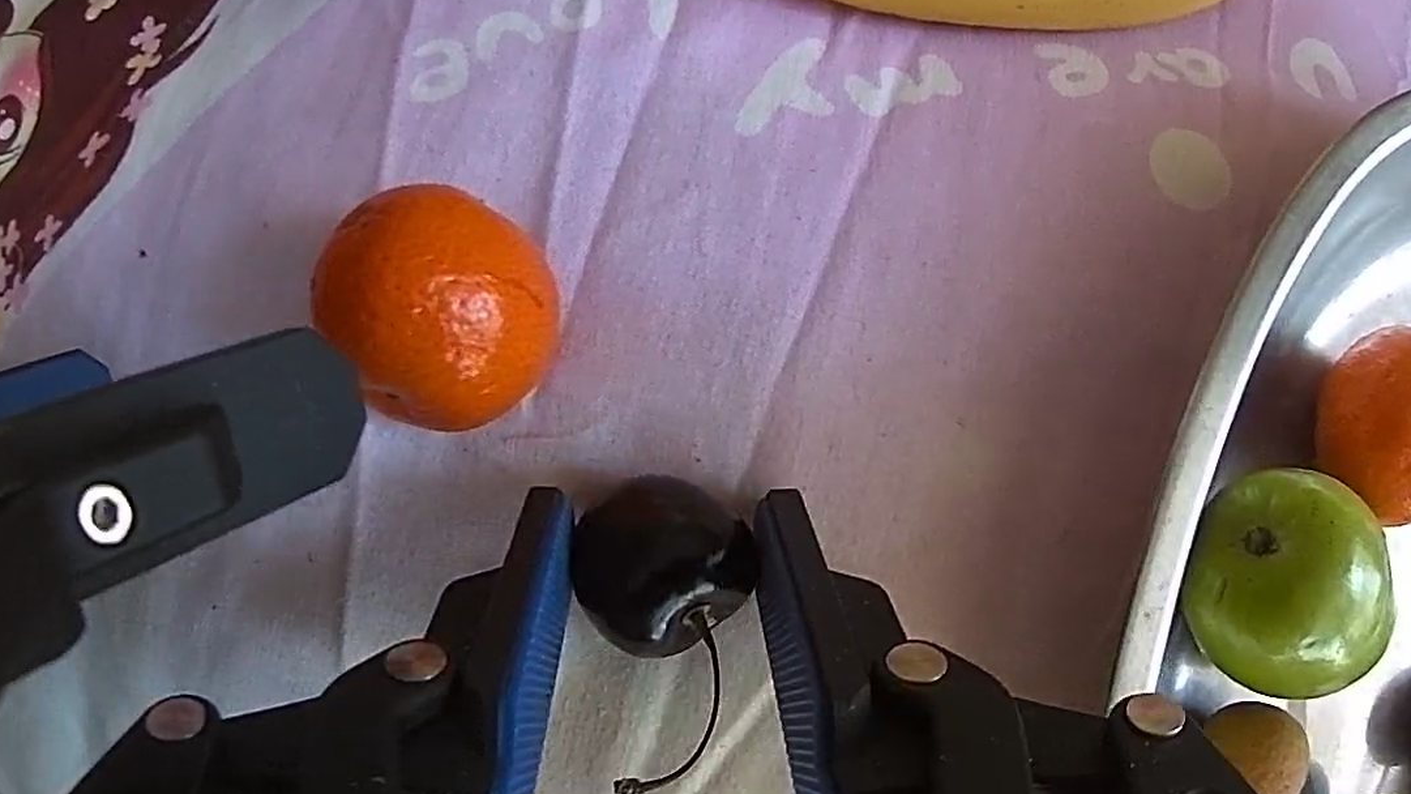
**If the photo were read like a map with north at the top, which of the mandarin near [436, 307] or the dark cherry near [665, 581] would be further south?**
the dark cherry

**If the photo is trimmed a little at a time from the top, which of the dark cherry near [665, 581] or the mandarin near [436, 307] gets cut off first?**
the mandarin

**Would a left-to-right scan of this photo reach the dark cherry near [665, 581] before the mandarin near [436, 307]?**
no

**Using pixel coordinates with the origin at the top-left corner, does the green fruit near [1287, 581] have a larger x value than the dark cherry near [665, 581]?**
yes

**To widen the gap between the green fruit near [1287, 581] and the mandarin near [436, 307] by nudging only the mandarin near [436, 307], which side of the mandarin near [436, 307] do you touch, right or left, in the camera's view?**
right

